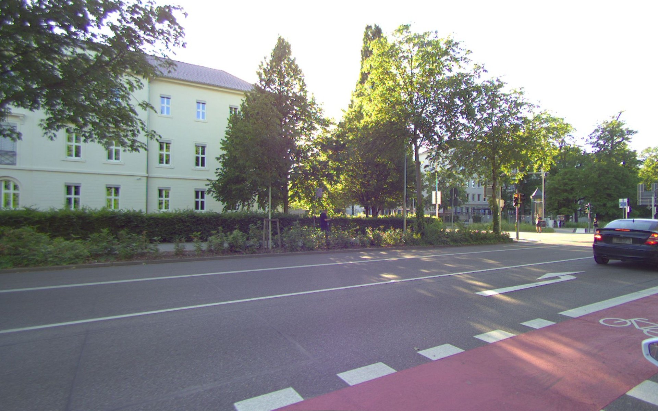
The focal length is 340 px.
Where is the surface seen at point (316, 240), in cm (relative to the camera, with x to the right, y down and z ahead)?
(-67, 143, 1532)

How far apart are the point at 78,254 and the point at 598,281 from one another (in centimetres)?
1384

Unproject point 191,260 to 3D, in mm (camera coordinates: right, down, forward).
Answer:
(-4449, 1608, 10691)

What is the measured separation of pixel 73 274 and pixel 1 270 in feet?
7.96

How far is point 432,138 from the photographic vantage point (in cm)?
1625

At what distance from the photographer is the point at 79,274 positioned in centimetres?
830

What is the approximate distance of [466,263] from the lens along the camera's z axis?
9.82 meters

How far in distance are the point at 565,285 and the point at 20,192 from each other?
3346 centimetres

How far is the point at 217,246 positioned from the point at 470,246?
11.6 metres

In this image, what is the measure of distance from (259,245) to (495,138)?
14.1 metres

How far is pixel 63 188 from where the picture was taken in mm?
26275

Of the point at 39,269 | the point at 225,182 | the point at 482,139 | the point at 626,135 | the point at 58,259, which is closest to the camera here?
the point at 39,269

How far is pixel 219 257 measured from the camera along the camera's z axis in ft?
38.3

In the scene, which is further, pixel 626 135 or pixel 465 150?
pixel 626 135

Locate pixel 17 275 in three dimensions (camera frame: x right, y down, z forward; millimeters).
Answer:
(-7477, 1547, 8044)

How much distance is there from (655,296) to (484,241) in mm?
13206

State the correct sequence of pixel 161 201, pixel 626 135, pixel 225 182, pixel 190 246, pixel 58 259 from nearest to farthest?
pixel 58 259, pixel 190 246, pixel 225 182, pixel 161 201, pixel 626 135

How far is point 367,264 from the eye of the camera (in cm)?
971

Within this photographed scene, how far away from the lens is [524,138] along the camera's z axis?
19001mm

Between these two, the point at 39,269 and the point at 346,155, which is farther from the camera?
the point at 346,155

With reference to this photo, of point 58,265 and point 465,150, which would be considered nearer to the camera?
point 58,265

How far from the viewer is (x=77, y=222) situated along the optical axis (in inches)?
583

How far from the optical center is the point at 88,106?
1154 centimetres
